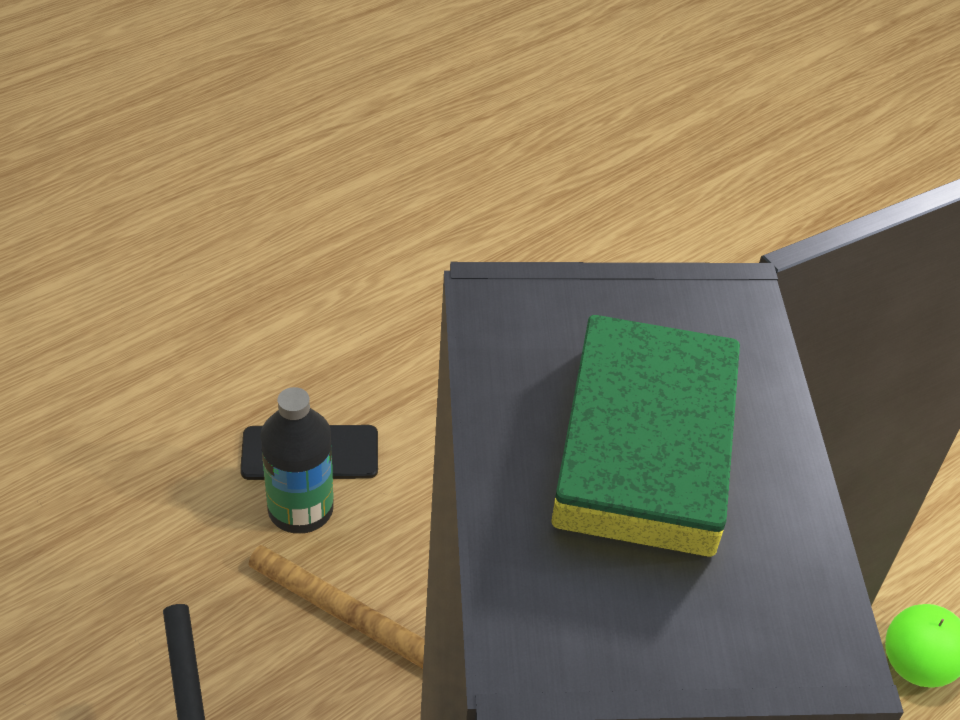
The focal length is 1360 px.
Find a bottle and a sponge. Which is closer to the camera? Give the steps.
Bottle: at (297, 464), depth ≈ 130.9 cm
Sponge: at (650, 436), depth ≈ 59.4 cm
Depths: 59.4 < 130.9
Closer to the camera: sponge
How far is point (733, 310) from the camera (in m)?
0.685
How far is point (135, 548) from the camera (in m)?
1.369
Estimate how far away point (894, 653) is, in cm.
129.0
